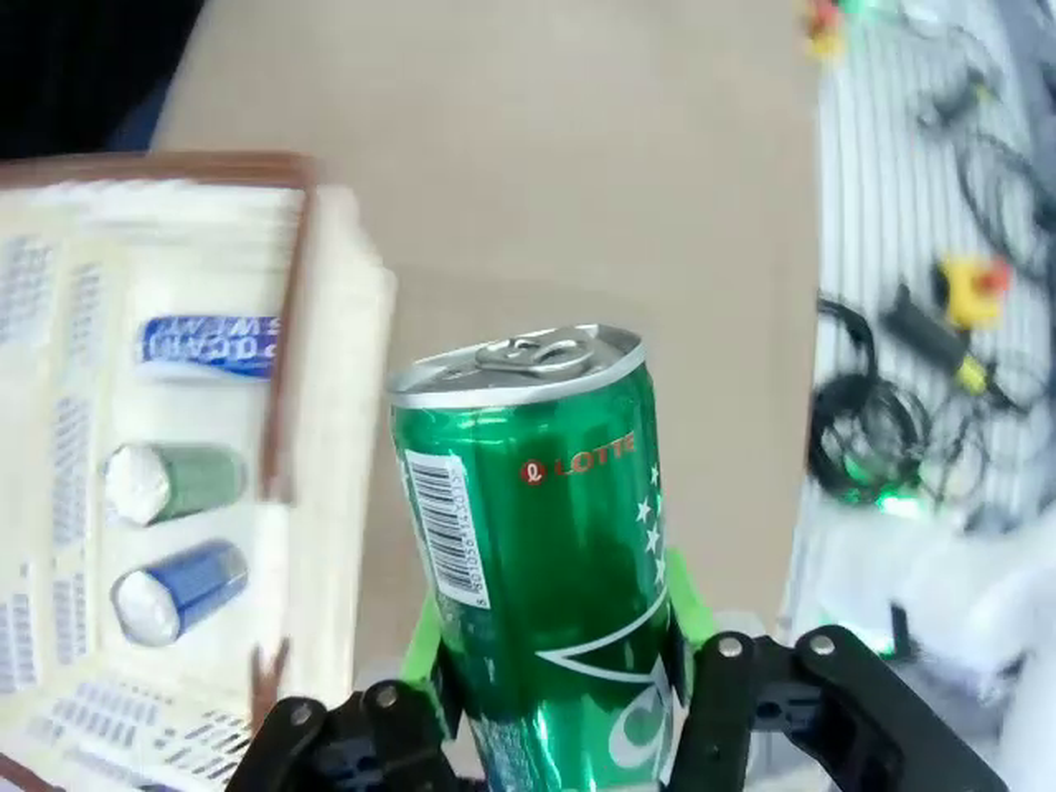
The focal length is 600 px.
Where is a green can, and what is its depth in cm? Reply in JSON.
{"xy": [525, 433], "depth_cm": 9.4}
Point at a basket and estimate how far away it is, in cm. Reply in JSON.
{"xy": [101, 713], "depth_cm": 31.9}
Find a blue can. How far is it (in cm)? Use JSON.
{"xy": [182, 347], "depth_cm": 37.9}
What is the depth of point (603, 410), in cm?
9.6
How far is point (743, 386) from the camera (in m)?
0.467
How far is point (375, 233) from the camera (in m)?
0.447
